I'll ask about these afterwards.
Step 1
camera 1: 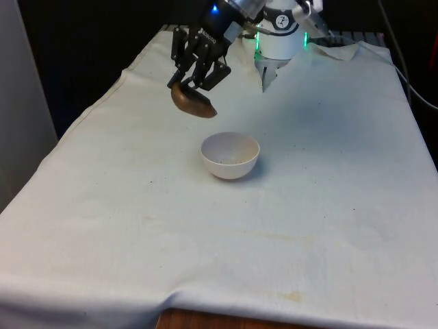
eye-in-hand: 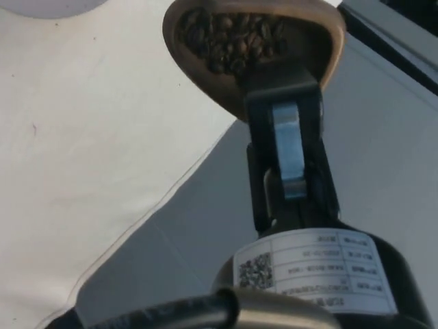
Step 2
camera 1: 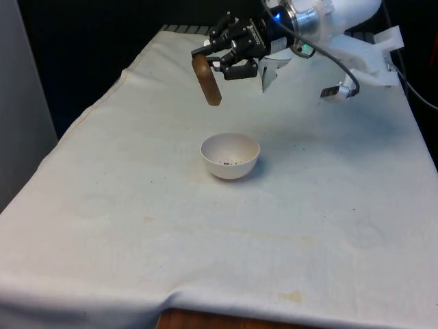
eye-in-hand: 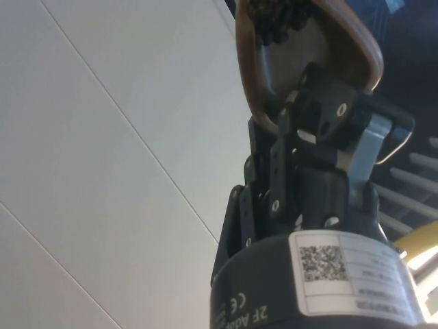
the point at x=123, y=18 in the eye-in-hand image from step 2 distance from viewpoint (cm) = 108.9
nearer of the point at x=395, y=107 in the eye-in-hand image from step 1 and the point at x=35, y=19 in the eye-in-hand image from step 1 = point at x=35, y=19 in the eye-in-hand image from step 1
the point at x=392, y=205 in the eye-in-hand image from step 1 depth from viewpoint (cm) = 105.0
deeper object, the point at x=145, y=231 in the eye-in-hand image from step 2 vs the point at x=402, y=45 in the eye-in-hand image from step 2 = point at x=402, y=45 in the eye-in-hand image from step 2
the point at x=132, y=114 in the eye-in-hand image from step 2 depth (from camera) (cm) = 114.6
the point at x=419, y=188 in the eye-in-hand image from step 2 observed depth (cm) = 225.2
